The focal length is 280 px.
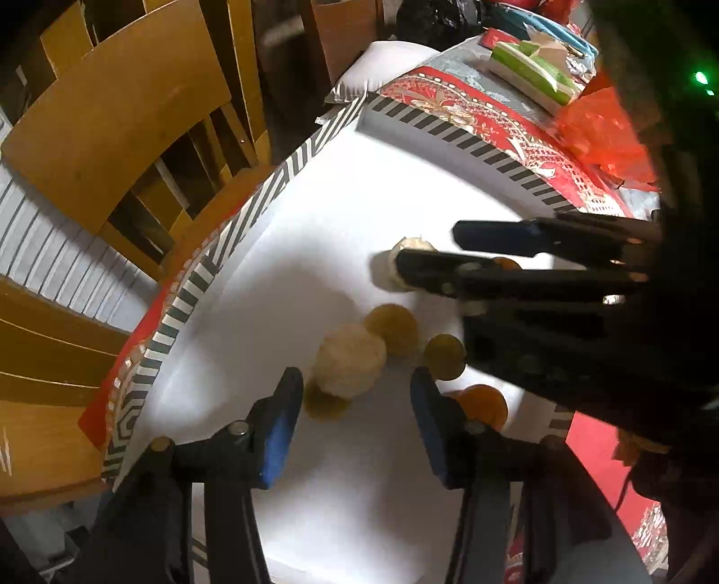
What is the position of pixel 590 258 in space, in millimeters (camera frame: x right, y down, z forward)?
(107, -20, 92)

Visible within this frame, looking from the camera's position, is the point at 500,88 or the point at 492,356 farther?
the point at 500,88

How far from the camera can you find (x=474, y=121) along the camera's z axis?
0.235 m

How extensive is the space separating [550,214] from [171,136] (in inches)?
21.63

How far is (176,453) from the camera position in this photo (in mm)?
62

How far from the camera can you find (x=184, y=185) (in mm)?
635

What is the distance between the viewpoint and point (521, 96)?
0.294 metres

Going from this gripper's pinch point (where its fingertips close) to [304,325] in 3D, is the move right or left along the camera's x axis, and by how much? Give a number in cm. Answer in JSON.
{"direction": "left", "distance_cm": 2.9}

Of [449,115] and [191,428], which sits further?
[449,115]

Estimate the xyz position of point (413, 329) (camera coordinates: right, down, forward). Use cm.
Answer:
(2.9, 1.3, 13.8)

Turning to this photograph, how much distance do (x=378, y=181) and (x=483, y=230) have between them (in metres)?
0.088

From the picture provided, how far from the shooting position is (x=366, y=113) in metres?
0.190

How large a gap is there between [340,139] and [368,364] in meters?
0.168

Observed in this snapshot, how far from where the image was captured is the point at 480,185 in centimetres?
19.5

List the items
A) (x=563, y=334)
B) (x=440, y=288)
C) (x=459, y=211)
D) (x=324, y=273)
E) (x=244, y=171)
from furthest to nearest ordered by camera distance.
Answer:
1. (x=244, y=171)
2. (x=459, y=211)
3. (x=324, y=273)
4. (x=440, y=288)
5. (x=563, y=334)

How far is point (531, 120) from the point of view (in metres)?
0.267

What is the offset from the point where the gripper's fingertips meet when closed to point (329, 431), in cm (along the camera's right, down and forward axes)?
(-1.5, 3.4, 0.6)

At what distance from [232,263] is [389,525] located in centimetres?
17.9

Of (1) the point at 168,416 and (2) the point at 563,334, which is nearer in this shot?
(2) the point at 563,334

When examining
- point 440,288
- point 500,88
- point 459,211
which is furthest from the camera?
point 500,88

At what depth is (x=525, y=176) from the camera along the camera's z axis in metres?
0.172

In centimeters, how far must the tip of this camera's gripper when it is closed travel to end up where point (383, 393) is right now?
2.5

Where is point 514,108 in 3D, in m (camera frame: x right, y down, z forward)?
(0.223, -0.276, 0.272)

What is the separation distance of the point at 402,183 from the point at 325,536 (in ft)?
0.788

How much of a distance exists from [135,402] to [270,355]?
8.4 centimetres

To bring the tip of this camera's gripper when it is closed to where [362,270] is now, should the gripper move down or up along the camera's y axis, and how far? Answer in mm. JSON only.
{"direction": "up", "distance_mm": 54}

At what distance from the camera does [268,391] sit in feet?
0.456
